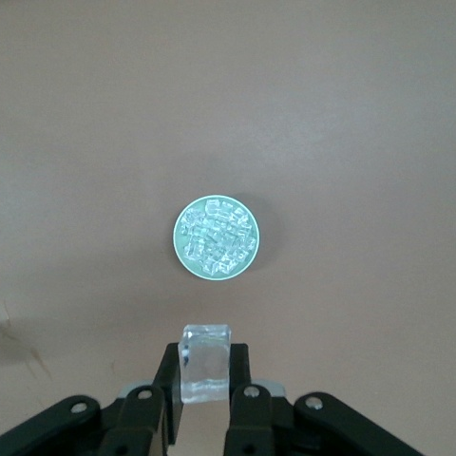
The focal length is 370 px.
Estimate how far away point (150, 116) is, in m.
0.60
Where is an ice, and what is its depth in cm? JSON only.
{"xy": [204, 346], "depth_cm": 15.2}
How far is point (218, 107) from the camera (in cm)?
59.9
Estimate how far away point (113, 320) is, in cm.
64.6
